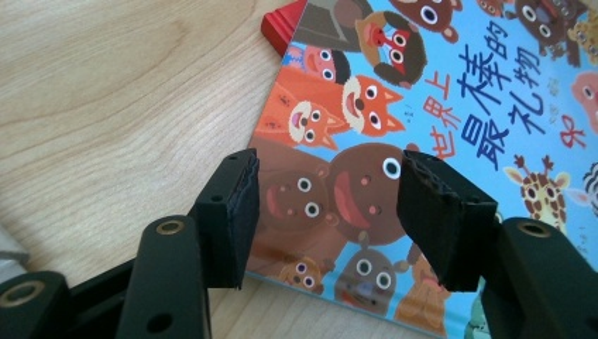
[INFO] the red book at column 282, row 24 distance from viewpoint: 14.8 cm
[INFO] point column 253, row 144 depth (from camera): 11.5 cm
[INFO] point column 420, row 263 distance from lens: 12.5 cm
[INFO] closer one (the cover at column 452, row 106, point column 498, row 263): Point column 498, row 263
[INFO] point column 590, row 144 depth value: 18.9 cm
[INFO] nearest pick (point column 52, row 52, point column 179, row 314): Point column 179, row 314
